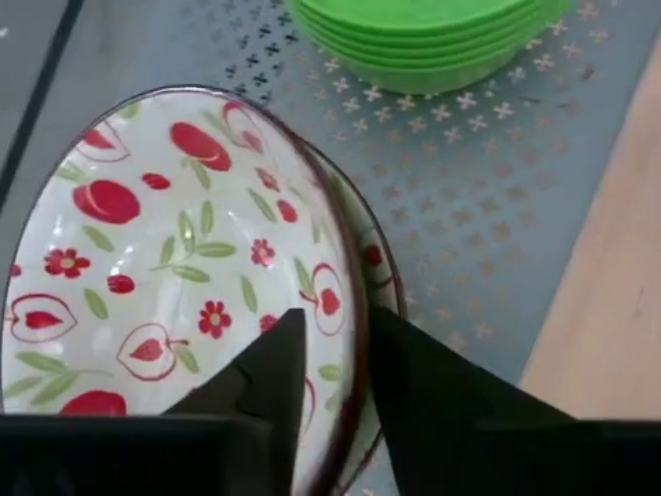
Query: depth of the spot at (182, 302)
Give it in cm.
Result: 15.1
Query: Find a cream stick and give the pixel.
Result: Cream stick not visible
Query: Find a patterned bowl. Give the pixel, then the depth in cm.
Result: (163, 296), 15.2 cm
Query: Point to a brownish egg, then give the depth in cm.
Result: Not in frame
